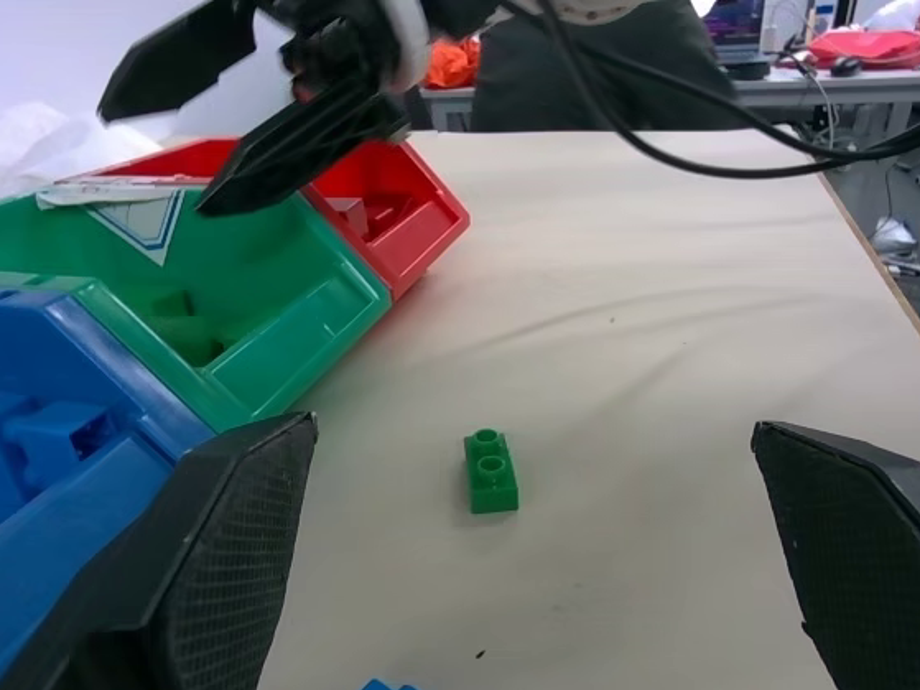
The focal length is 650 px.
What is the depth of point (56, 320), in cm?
16.4
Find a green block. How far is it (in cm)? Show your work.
Pixel: (487, 461)
Edge pixels: (468, 473), (514, 468)
Span in pixels = √((514 − 468)² + (473 − 468)²) = 46 px
Real span ≈ 1.5 cm
Distance = focal length × real span / span in pixels = 650 × 1.5 / 46 = 21.2 cm
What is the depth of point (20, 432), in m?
0.168
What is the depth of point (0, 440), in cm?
17.2
